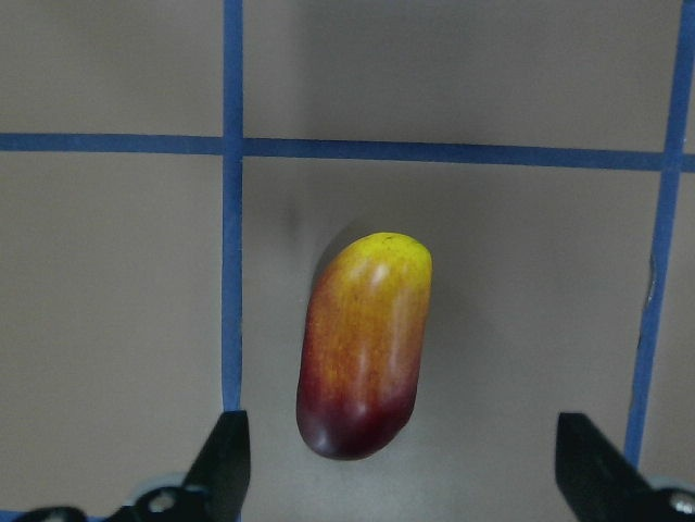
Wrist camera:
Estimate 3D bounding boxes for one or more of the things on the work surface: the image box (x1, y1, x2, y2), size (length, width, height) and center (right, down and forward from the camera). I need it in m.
1. red and yellow mango: [296, 233, 432, 460]; [0.113, 0.060, 0.044]; [0.008, 0.041, 0.266] m

